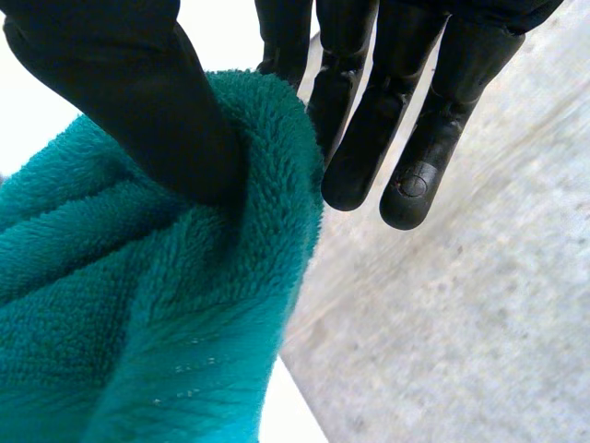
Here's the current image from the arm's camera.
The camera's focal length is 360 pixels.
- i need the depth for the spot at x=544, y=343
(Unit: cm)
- It's 58.2 centimetres away.
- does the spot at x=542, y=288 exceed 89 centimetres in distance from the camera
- nope
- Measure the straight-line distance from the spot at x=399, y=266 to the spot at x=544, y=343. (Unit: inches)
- Somewhere around 10.3 inches.
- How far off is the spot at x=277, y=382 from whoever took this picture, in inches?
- About 27.9 inches from the camera.
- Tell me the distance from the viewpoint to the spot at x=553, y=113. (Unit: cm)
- Estimated at 65.9 centimetres.
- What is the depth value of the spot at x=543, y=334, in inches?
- Around 23.0 inches.
